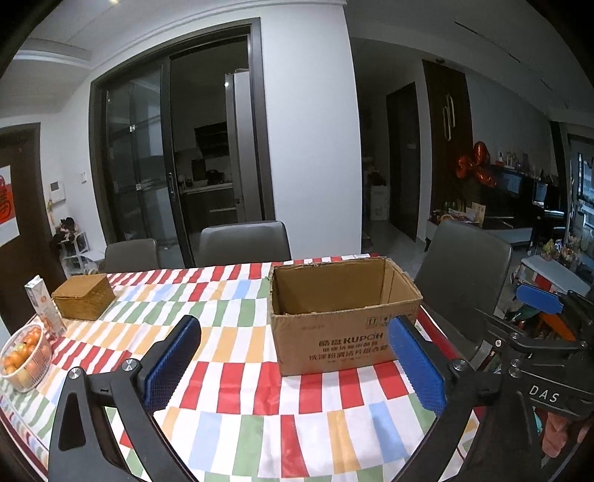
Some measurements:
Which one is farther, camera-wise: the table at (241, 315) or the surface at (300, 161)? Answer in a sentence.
For the table at (241, 315) versus the surface at (300, 161), the deeper object is the surface at (300, 161).
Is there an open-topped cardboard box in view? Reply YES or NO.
YES
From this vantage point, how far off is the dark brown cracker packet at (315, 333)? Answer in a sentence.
I don't see any dark brown cracker packet in this image.
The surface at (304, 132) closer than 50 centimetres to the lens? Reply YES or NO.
NO
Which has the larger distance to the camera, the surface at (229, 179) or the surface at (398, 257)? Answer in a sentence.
As for the surface at (229, 179) and the surface at (398, 257), the farther away is the surface at (229, 179).
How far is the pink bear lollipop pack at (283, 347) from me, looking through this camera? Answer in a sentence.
I'd need a view that shows the pink bear lollipop pack, and this one doesn't.
